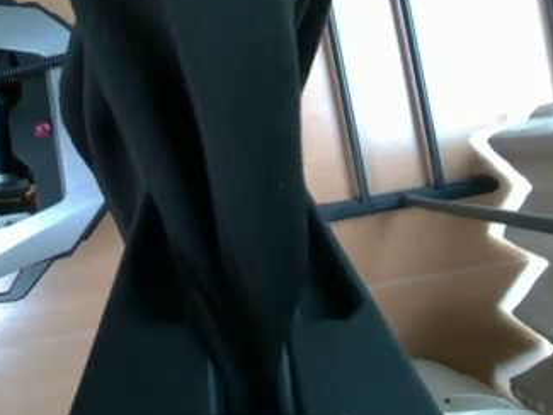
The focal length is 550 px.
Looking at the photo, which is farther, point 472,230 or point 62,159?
point 472,230

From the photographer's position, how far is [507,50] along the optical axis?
1.26 metres

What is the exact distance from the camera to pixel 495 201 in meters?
1.28

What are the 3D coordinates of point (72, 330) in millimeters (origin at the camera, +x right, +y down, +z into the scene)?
(-475, 289, 1226)

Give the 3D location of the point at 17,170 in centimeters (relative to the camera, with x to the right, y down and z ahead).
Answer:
(-46.6, -6.4, 92.2)

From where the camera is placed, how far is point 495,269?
1310 millimetres

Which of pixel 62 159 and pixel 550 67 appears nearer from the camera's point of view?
pixel 62 159

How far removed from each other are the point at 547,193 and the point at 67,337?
1.05 m

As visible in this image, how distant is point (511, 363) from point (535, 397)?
0.09 meters

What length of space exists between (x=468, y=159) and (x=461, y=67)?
200mm

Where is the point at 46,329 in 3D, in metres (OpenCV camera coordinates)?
(-0.535, 0.286, 1.219)

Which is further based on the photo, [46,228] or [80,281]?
[80,281]

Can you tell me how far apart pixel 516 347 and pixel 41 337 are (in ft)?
3.50

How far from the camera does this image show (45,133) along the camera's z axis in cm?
88.5

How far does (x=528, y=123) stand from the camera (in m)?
1.16

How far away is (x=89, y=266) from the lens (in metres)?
1.22

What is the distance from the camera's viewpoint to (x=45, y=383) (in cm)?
122.4

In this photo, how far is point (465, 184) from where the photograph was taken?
1.27 metres

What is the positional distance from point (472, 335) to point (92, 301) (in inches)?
33.56

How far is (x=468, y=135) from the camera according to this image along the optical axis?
4.166ft

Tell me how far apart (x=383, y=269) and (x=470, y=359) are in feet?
0.92
